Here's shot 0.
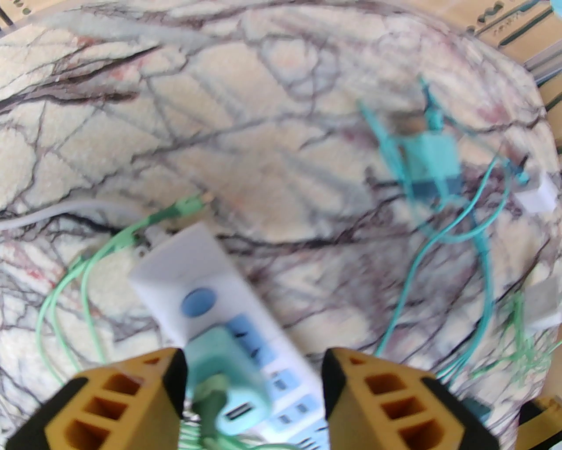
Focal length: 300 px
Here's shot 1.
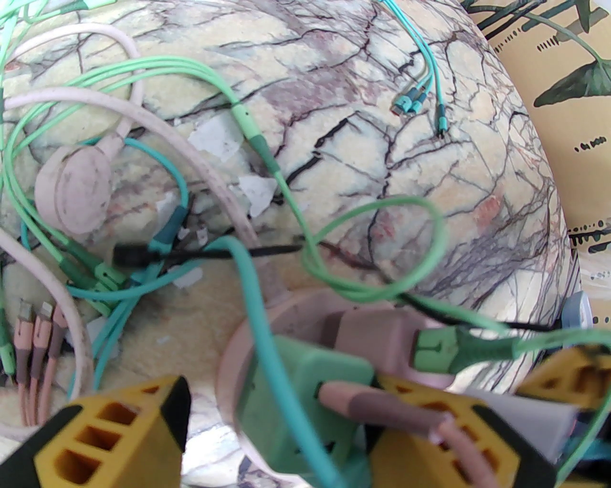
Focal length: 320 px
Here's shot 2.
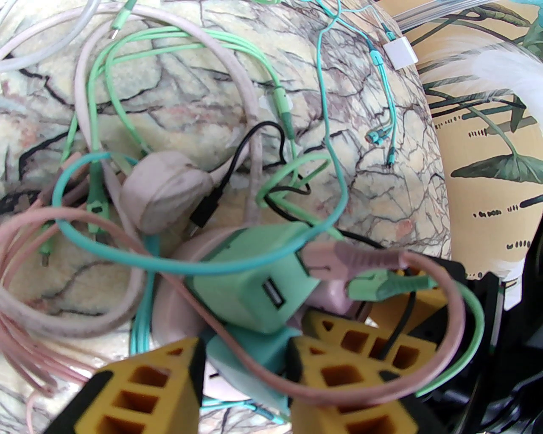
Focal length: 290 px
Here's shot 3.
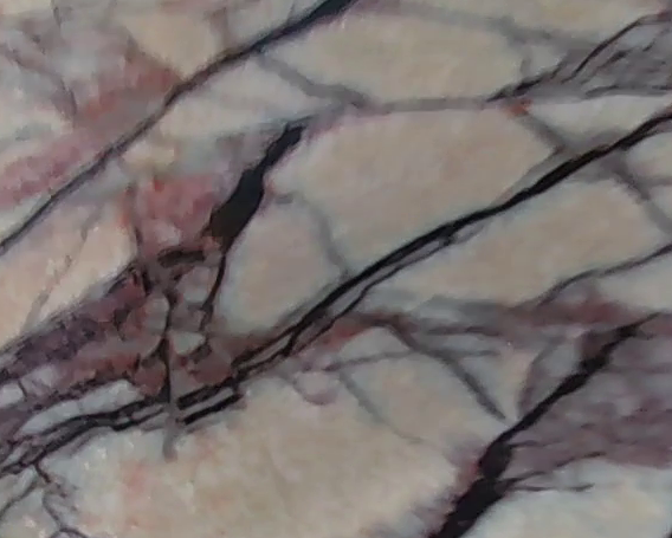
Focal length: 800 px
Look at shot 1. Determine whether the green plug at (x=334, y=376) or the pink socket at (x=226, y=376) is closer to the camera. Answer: green plug
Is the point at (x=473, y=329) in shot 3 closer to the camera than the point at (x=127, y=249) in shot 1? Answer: Nope.
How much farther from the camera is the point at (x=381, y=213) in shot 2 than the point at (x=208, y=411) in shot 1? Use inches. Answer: 6.1
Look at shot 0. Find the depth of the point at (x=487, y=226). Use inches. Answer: 8.1
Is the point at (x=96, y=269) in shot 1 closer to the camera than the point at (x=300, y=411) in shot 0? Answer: Yep.
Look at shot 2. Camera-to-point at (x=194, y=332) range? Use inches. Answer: 4.3
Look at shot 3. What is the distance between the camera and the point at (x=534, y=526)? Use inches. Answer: 8.3
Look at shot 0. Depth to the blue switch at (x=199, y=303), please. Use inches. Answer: 5.7
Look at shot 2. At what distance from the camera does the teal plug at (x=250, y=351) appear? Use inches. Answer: 3.3
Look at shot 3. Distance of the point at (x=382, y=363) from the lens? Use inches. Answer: 9.2
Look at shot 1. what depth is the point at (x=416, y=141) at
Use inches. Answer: 8.5
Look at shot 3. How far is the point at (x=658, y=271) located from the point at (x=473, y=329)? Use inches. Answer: 2.5
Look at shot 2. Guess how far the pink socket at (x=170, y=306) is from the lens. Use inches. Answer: 4.6
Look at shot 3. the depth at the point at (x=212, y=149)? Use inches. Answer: 10.6
